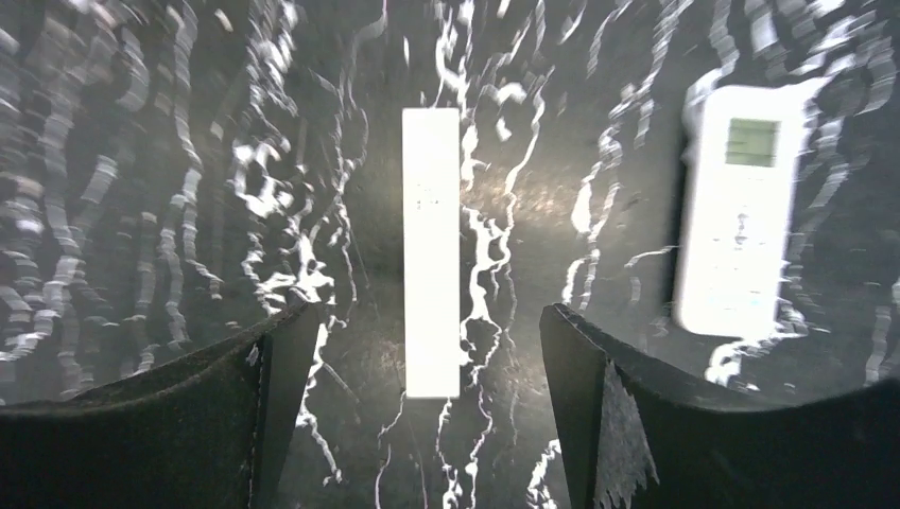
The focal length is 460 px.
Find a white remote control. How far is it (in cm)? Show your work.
Location: (748, 135)
Endpoints: (731, 337), (748, 87)
Span in pixels = sqrt((748 - 731)^2 + (337 - 87)^2) = 251 px
Real span ≈ 13.3 cm
Depth = focal length * real span / span in pixels = 460 * 13.3 / 251 = 24.4 cm
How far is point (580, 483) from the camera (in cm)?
10.9
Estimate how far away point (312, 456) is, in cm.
27.5
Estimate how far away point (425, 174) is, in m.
0.24
